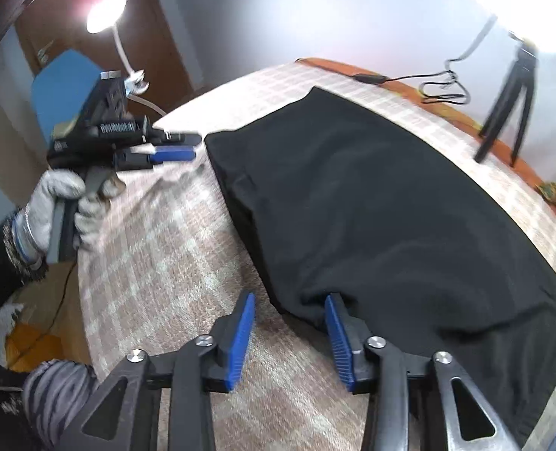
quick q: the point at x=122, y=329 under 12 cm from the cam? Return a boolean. False
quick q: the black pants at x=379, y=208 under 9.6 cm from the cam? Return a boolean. False
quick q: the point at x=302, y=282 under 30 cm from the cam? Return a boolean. True
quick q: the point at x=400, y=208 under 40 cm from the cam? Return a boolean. True
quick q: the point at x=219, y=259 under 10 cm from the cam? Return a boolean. False
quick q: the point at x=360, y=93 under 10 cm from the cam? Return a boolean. False
